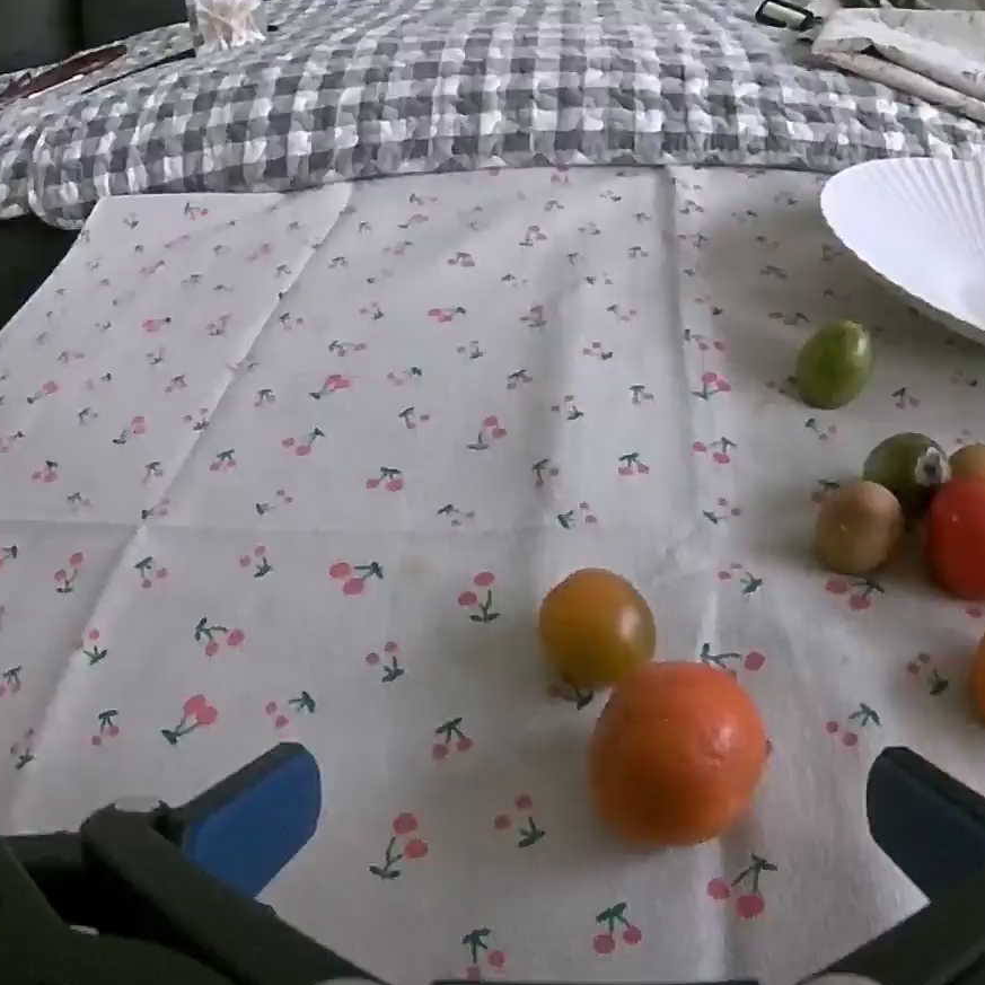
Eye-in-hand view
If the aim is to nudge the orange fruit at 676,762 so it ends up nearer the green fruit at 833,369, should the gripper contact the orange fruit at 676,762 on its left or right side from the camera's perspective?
Left
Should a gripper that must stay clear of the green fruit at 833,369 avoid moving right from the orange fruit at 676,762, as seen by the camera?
Yes
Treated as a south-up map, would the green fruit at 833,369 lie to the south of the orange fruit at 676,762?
Yes
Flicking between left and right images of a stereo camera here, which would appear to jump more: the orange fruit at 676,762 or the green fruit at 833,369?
The orange fruit
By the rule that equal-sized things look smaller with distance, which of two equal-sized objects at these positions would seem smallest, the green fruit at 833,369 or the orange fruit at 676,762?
The green fruit
